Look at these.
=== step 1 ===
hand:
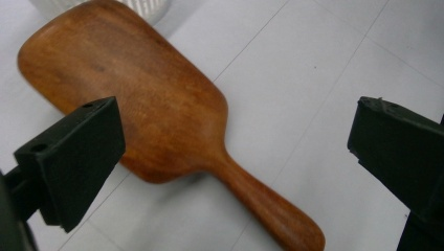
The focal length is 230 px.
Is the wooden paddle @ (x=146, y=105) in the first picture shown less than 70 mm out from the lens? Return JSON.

{"answer": false}

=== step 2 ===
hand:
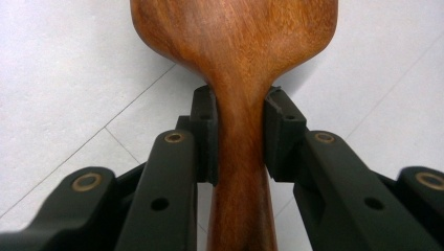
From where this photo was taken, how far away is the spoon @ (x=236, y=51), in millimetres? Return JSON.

{"answer_mm": 77}

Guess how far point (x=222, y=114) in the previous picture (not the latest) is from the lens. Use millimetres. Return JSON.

{"answer_mm": 158}

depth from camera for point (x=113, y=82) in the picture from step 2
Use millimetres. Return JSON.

{"answer_mm": 112}

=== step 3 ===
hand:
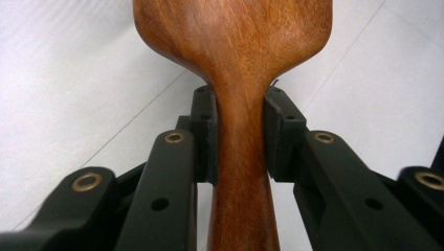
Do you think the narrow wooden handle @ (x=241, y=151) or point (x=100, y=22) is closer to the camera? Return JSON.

{"answer": "narrow wooden handle @ (x=241, y=151)"}

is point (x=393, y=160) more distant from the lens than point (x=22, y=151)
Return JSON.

{"answer": true}

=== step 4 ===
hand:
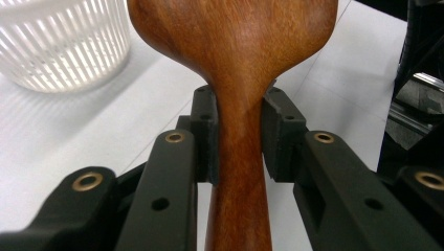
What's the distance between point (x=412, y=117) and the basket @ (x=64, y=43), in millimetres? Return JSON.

{"answer_mm": 1488}

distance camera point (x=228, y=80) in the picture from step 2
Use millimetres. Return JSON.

{"answer_mm": 79}

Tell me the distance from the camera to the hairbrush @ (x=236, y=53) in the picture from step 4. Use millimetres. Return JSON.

{"answer_mm": 84}

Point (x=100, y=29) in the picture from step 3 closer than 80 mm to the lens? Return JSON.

{"answer": false}

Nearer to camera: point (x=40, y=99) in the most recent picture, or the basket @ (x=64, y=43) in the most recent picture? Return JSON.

{"answer": "basket @ (x=64, y=43) in the most recent picture"}

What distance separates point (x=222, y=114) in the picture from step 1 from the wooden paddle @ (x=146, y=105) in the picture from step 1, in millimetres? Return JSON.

{"answer_mm": 50}

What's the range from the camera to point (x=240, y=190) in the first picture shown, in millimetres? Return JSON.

{"answer_mm": 155}

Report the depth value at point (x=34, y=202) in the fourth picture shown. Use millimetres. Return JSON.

{"answer_mm": 170}

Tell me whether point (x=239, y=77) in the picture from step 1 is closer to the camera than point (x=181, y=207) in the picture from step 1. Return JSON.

{"answer": false}

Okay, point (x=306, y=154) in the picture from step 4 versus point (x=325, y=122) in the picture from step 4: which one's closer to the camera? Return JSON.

{"answer": "point (x=306, y=154) in the picture from step 4"}

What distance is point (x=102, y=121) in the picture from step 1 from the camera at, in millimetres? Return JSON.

{"answer_mm": 74}

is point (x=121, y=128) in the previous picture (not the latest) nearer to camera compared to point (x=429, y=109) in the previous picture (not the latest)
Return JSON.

{"answer": true}

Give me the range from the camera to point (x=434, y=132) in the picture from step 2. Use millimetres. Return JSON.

{"answer_mm": 129}

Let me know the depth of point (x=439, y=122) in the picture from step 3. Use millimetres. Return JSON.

{"answer_mm": 200}

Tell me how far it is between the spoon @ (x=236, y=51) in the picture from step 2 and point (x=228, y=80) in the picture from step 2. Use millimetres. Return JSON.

{"answer_mm": 10}

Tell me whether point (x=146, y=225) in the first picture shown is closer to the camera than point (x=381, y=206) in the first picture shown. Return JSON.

{"answer": true}

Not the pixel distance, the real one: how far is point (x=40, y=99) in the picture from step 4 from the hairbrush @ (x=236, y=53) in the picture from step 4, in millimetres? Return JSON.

{"answer_mm": 222}

